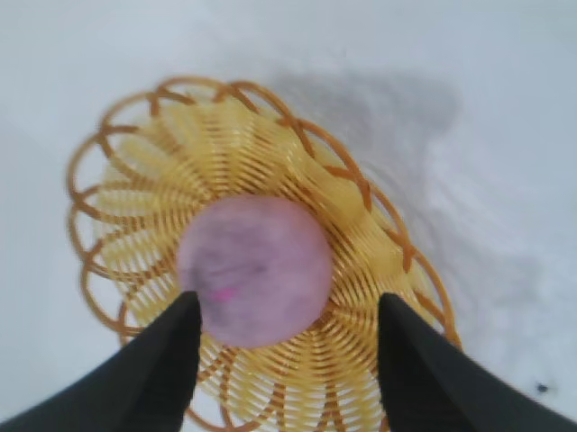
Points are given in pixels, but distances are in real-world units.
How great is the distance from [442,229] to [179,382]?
0.14 metres

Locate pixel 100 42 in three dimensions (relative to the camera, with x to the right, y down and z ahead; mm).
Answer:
(-91, -78, 221)

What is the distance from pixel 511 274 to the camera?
0.652ft

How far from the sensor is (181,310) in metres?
0.11

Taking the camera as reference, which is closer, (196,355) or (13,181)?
(196,355)

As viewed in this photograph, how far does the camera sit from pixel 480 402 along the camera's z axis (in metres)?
0.07

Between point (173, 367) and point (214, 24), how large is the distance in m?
0.16

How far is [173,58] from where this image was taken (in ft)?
0.70

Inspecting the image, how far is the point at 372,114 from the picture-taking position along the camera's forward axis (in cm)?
19.9

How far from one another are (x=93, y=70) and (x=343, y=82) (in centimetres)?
12.1

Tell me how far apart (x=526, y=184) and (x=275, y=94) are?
0.369 ft

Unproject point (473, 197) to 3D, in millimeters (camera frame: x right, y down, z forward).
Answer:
(77, -4, 197)

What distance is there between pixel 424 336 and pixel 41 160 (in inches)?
8.68

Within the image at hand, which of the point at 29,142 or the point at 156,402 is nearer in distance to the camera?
the point at 156,402

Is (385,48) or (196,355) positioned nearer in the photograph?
(196,355)

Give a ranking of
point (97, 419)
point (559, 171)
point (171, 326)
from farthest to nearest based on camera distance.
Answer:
point (559, 171) → point (171, 326) → point (97, 419)

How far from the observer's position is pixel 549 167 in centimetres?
18.9

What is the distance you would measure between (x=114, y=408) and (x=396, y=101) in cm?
16.2

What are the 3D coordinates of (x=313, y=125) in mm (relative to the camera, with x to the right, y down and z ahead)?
(10, -35, 203)

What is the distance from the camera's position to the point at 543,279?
197 mm

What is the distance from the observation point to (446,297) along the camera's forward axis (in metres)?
0.20

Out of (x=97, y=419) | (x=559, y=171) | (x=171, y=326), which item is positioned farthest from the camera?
(x=559, y=171)

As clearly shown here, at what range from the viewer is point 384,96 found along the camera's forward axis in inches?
7.74
